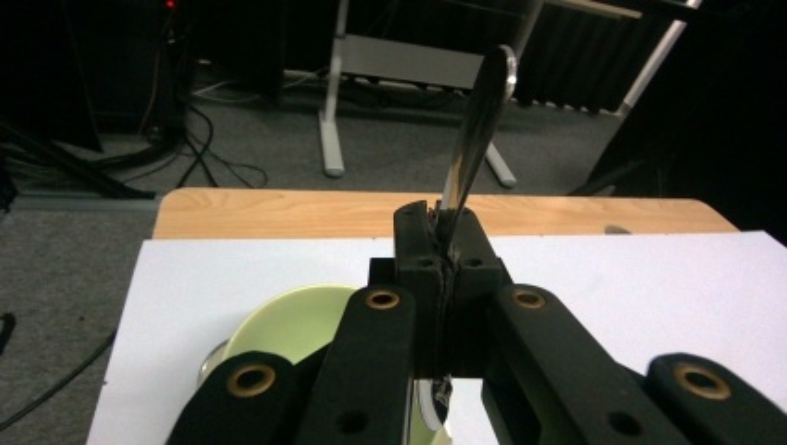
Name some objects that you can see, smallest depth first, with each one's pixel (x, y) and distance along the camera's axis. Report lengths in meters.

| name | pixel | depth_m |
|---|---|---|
| light green bowl | [294, 325] | 0.254 |
| white paper sheet | [719, 297] | 0.451 |
| white metal desk frame | [349, 52] | 1.607 |

